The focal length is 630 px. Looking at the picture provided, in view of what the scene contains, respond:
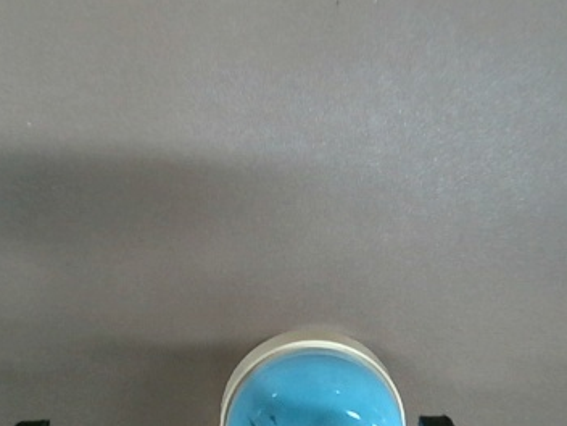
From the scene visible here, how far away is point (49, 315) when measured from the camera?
21.2 cm

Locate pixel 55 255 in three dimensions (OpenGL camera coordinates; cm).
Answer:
(-7.7, -1.4, -21.0)

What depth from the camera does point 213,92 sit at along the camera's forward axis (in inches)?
8.17

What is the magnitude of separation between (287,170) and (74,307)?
0.282 feet

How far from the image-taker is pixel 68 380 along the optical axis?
0.701 feet

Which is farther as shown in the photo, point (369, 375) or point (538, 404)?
point (538, 404)

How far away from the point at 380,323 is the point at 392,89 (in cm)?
8.0

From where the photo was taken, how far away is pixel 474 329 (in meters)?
0.217

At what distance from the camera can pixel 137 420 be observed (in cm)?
21.6

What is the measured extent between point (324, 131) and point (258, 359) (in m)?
0.079

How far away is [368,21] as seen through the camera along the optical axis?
8.17 inches

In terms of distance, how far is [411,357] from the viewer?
0.714 ft

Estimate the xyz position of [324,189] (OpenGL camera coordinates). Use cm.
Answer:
(1.4, 0.8, -21.2)

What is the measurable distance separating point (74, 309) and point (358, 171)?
0.351 ft

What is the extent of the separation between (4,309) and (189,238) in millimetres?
68

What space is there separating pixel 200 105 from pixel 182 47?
2.0 centimetres

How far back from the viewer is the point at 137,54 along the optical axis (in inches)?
8.10

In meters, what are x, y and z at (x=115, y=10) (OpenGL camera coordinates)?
(-0.056, 0.067, -0.204)

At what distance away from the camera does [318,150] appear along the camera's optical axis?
210 millimetres
